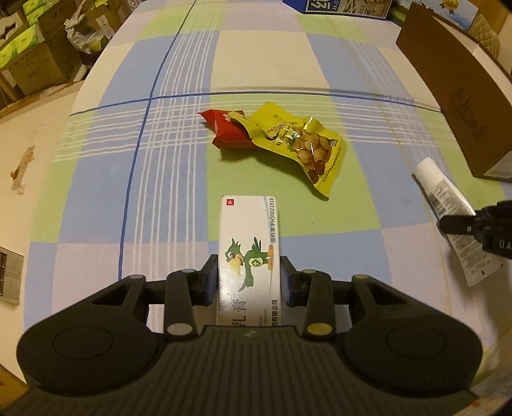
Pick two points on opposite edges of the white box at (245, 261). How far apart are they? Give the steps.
Actual size ≈ 3.7 cm
Endpoints: (218, 261), (279, 261)
Size in pixels = 279 - 218 = 61 px
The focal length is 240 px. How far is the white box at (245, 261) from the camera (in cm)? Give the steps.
Distance from the camera = focal length · actual size / size in pixels = 240 · 3.7 / 61 = 14.6 cm
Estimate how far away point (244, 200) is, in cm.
16.3
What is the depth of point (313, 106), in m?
0.249
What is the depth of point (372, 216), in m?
0.193
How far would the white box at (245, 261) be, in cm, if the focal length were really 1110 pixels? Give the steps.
Distance from the camera = focal length · actual size / size in pixels = 1110 · 3.7 / 61 = 67.3 cm
